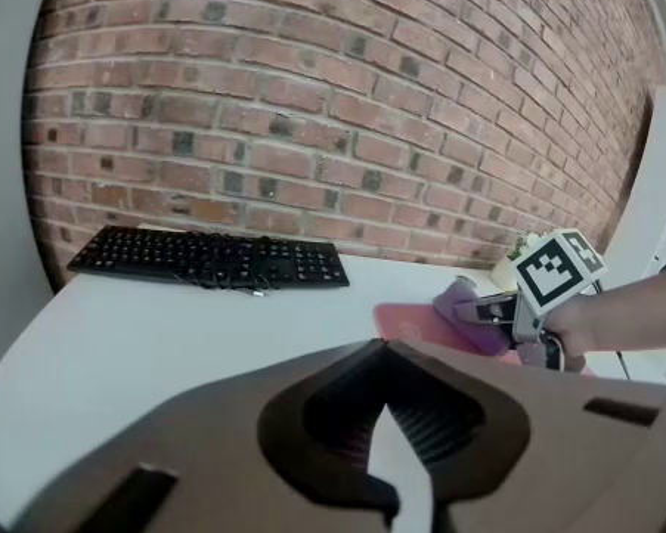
What's the difference between how far point (414,260) is and how far point (341,133) is from the camera?
[A] 304 mm
[B] 883 mm
[C] 178 mm
[D] 518 mm
Answer:
C
Which is the far one, point (278,262) or point (341,235)?
[A] point (341,235)
[B] point (278,262)
Answer:
A
Tell me if point (281,324) is beyond 590 mm from the camera.
[A] No
[B] Yes
Answer:
A
Estimate depth: point (242,288).
[A] 154 mm
[B] 323 mm
Answer:
B
